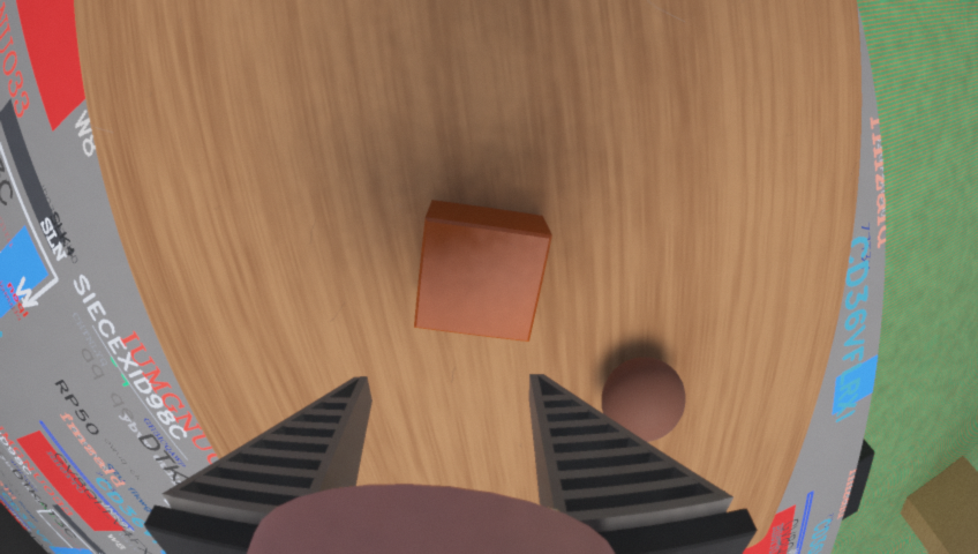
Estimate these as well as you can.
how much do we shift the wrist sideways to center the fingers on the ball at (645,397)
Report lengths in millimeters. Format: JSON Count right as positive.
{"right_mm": 77}
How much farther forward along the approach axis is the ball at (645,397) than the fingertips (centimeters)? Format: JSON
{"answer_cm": 5.5}
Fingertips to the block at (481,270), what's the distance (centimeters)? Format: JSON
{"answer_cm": 6.4}
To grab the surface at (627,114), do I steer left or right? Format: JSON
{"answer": "right"}
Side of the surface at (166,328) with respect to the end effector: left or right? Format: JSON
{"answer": "left"}
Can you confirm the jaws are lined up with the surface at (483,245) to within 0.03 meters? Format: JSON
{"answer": true}
